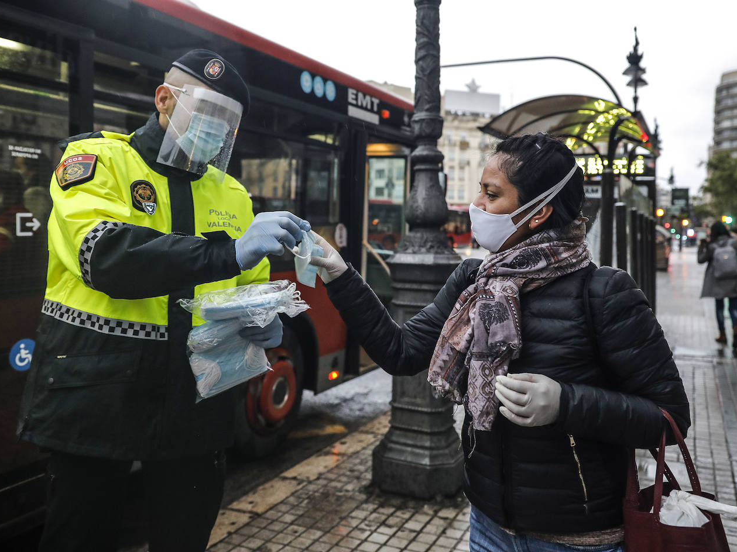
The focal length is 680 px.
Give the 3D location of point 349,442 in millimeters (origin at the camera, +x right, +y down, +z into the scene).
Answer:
(-153, 1318, 5375)

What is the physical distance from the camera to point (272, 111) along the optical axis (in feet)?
16.3

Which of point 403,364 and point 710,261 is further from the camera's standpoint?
point 710,261

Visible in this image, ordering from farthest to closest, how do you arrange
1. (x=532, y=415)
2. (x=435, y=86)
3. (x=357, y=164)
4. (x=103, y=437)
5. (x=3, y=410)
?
1. (x=357, y=164)
2. (x=435, y=86)
3. (x=3, y=410)
4. (x=103, y=437)
5. (x=532, y=415)

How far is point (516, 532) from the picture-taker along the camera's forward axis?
1732 millimetres

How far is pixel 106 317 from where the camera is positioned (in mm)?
1912

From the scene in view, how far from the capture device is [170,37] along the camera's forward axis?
4.08 meters

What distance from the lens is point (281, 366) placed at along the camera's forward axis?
17.0 feet

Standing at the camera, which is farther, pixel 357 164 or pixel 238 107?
pixel 357 164

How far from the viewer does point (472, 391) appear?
5.65 feet

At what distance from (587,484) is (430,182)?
2907 mm

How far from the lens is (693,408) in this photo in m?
6.64

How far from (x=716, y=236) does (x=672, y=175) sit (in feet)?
124

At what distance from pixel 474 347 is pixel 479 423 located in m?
0.19

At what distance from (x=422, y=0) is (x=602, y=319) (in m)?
3.14

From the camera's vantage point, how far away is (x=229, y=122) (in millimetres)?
2212

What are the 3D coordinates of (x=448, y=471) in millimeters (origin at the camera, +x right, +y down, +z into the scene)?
(492, 1205, 4196)

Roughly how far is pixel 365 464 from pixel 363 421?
1371 millimetres

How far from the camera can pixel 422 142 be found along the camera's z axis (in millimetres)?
4384

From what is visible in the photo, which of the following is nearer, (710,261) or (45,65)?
(45,65)

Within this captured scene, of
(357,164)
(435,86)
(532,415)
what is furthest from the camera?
(357,164)

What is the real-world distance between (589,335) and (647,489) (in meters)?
0.42

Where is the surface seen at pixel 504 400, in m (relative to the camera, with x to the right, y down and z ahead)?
(0.31, 0.29, 1.56)
